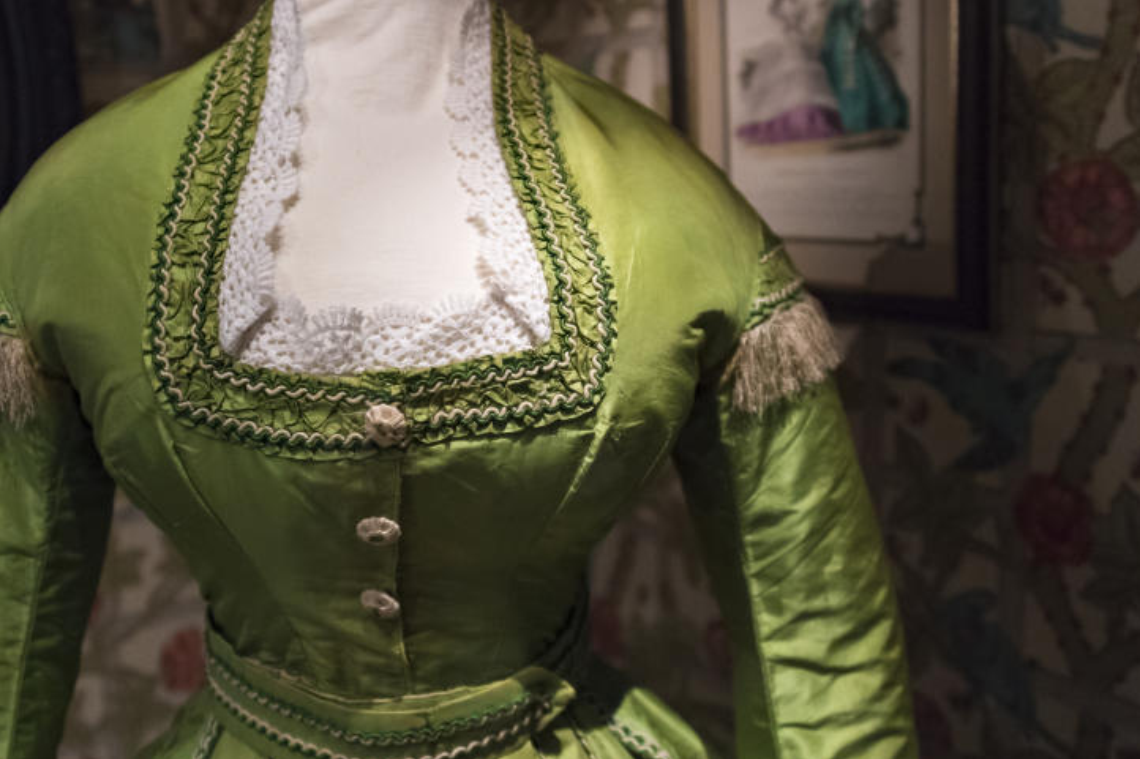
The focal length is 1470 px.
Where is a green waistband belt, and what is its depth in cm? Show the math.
Pixel: (389, 721)
Endpoints: (221, 721), (572, 699)
Size in pixels = √((572 - 221)² + (721 - 699)²) = 352 px
Physical size ≈ 20.2 cm
Depth = focal length × physical size / size in pixels = 1470 × 20.2 / 352 = 84.4 cm
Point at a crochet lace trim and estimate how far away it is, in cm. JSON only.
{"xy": [487, 213], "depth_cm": 80.5}
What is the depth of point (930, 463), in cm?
124.9
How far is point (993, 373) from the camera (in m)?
1.183
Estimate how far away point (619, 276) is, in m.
0.809
